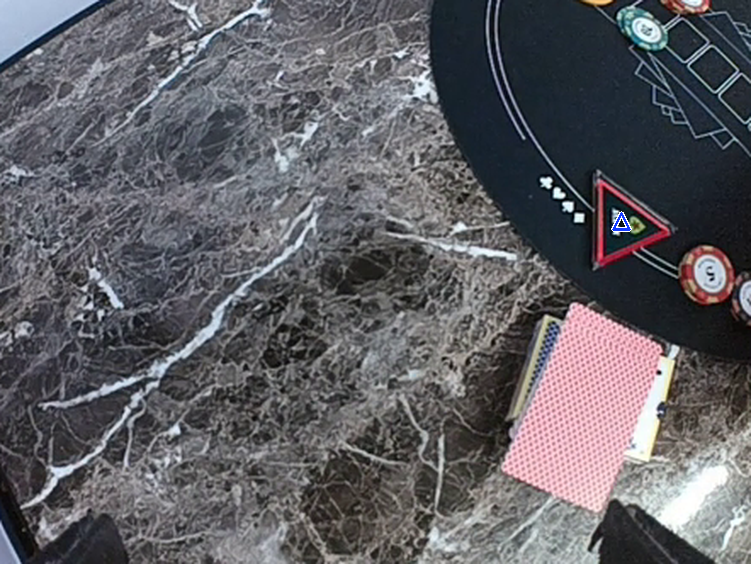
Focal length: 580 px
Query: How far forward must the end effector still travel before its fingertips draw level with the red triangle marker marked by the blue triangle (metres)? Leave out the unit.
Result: 0.275
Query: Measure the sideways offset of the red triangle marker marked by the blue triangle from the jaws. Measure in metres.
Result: right 0.180
